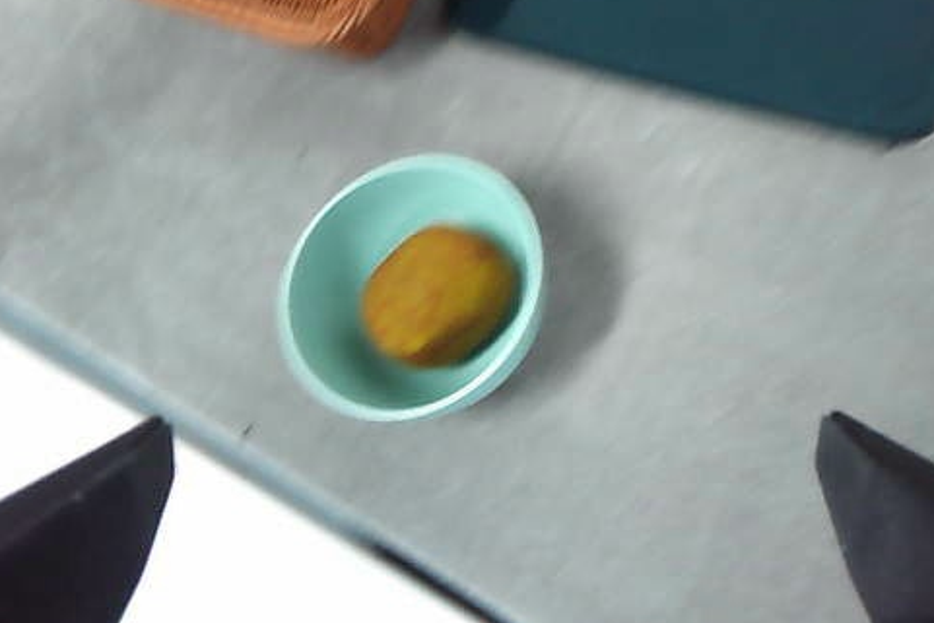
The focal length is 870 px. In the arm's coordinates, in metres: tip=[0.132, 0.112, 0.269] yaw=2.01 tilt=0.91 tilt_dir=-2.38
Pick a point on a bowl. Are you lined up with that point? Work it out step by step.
Bowl: at (329, 278)
Going straight down, the gripper lands at: (741, 599)
Gap right in the image ≈ -0.173 m
Gap up in the image ≈ 0.143 m
Image right, in the arm's axes = (cos(yaw), sin(yaw)) = (cos(2.01), sin(2.01)) = (-0.425, 0.905)
Image up, in the arm's axes = (-sin(yaw), cos(yaw)) = (-0.905, -0.425)
Move = gap right × image right + gap up × image up = -0.173 × (-0.425, 0.905) + 0.143 × (-0.905, -0.425) = (-0.056, -0.217) m
Goal = tip + move = (0.132, 0.112) + (-0.056, -0.217) = (0.076, -0.105) m
Length of the move = √((-0.056)² + (-0.217)²) = 0.224 m
Lined up (within 0.02 m)? 0.224 ≥ 0.02, so no
